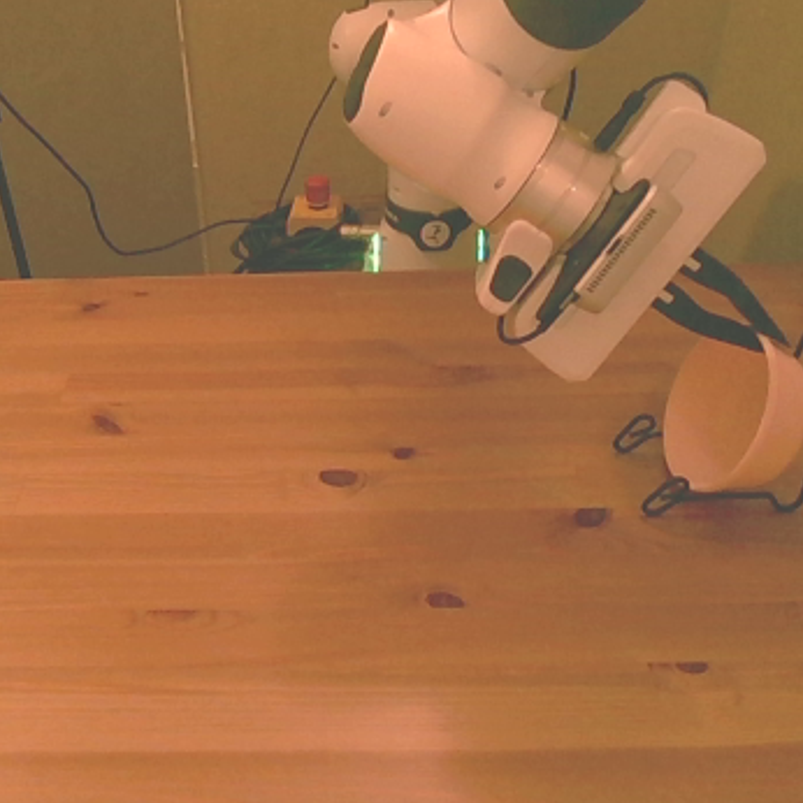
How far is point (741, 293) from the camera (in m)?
0.62
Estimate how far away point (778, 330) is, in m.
0.62
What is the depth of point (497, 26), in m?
0.58
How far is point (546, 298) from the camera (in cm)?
62.7
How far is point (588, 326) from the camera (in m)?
0.63
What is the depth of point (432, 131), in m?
0.58
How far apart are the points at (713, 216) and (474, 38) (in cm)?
19.4
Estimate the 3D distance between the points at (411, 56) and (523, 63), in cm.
7.6
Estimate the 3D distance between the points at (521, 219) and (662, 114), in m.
0.11
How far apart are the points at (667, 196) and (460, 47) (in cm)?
16.8
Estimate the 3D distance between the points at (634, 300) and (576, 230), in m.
0.07
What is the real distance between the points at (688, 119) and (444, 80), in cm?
15.6
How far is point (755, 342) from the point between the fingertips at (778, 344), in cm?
2.3
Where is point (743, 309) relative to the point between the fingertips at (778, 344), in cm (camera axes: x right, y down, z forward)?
-3.1, -2.4, -1.5
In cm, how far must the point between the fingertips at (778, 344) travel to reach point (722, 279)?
6.7
